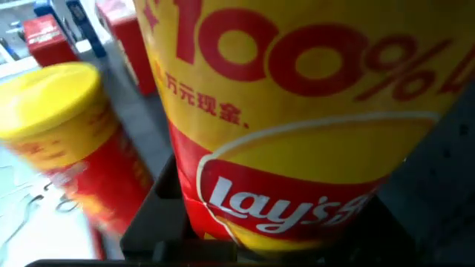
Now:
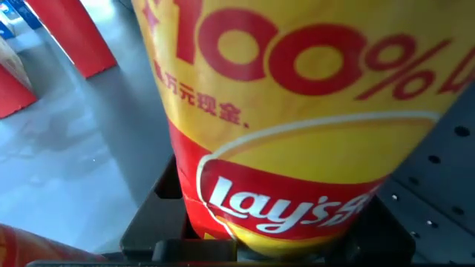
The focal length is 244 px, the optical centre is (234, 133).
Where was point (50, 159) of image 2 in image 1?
hidden
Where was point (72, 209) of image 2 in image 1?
hidden
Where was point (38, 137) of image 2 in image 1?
hidden
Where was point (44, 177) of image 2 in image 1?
hidden
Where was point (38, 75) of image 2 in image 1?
[105, 90]
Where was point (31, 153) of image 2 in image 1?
hidden
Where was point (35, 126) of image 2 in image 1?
hidden
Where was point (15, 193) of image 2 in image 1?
hidden
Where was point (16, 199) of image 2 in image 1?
hidden
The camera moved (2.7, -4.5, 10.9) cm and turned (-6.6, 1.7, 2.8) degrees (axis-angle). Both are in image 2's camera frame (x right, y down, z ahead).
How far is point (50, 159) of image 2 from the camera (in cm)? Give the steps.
In image 1: hidden, so can't triangulate
Estimated depth ≈ 30.5 cm
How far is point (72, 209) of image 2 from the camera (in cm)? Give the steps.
In image 1: hidden, so can't triangulate
Estimated depth ≈ 25.7 cm
